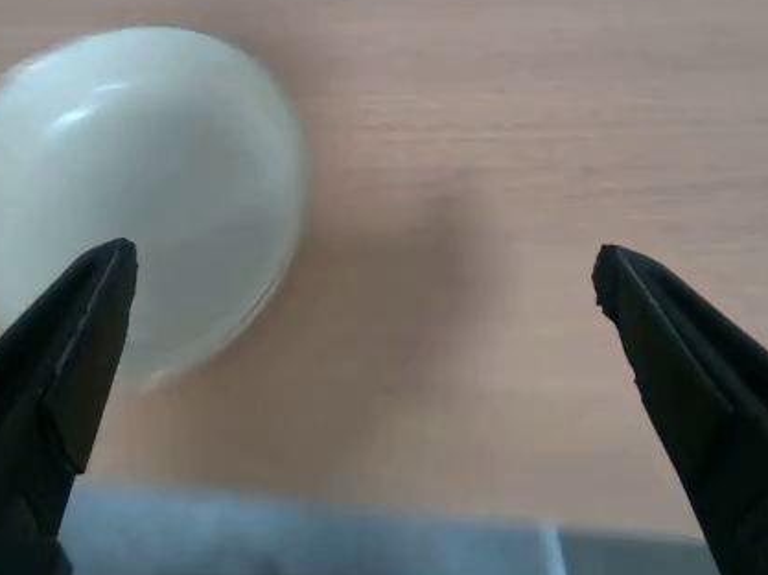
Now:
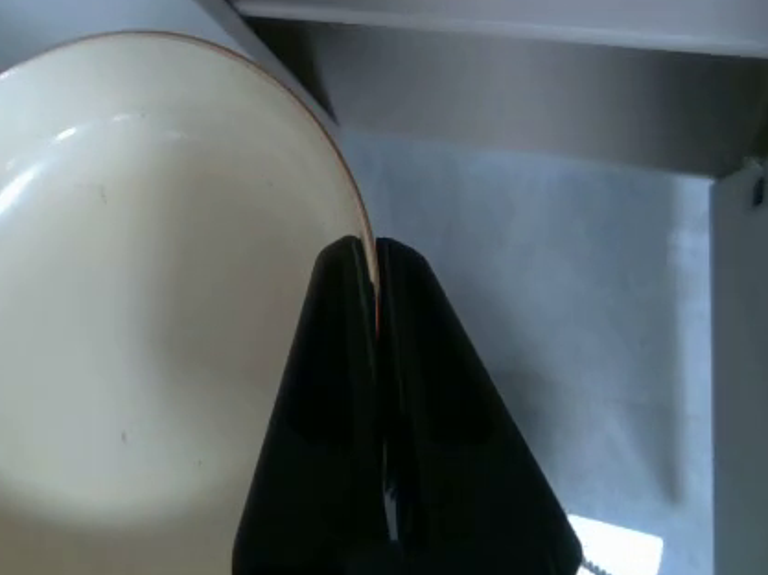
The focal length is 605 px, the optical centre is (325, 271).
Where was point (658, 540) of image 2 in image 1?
out of view
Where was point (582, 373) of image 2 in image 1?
out of view
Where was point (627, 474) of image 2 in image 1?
out of view
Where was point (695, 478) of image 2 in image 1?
out of view
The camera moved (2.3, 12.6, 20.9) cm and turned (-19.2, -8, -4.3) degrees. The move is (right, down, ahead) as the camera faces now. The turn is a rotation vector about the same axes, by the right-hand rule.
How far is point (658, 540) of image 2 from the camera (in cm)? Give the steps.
Match in image 1: out of view, so can't triangulate
Depth by eye ~ 69.3 cm
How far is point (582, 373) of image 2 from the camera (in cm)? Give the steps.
Match in image 1: out of view, so can't triangulate
Depth by eye ~ 72.1 cm
